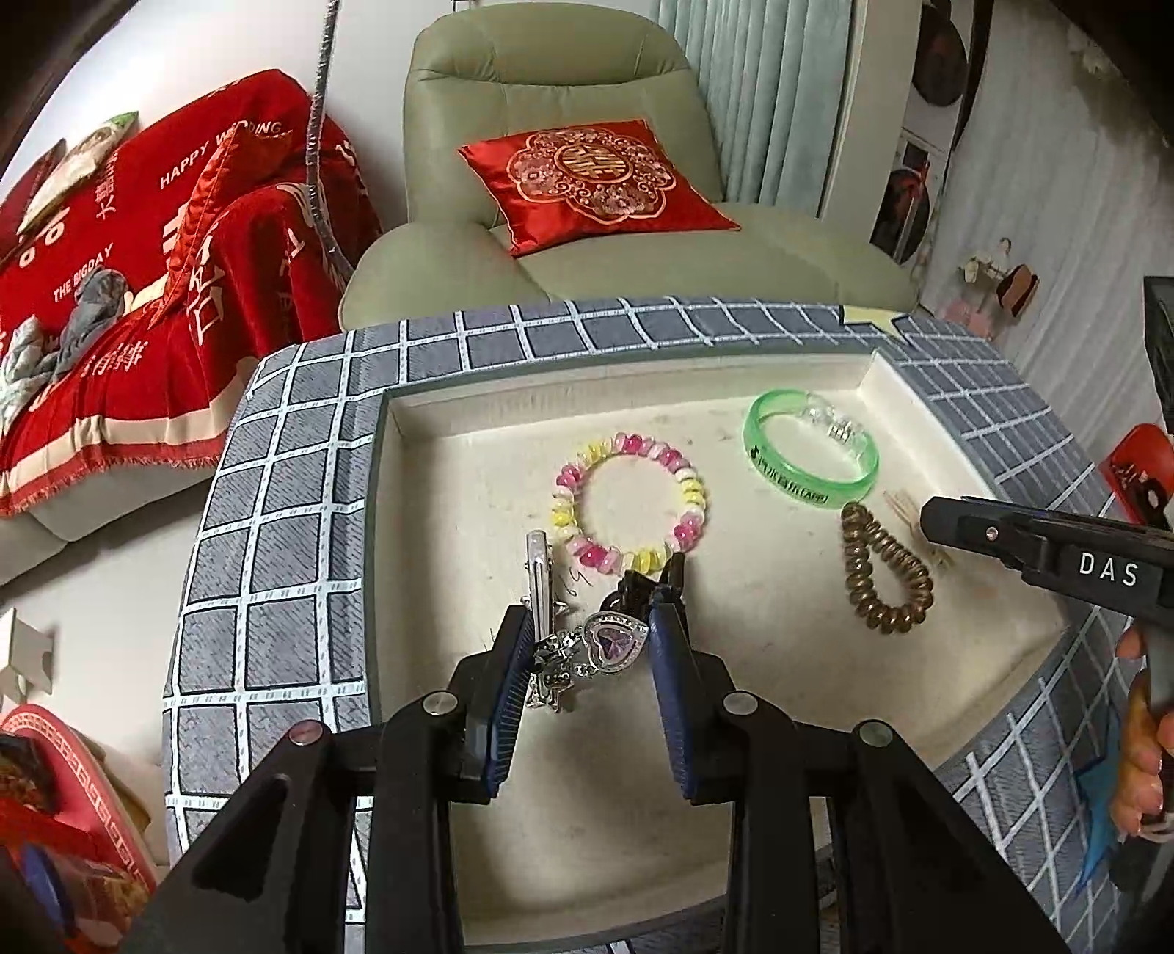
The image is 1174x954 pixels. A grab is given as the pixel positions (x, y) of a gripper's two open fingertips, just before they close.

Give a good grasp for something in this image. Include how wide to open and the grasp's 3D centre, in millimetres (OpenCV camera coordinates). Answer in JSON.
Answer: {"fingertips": [[795, 583], [930, 567]], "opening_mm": 81, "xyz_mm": [120, 31, 167]}

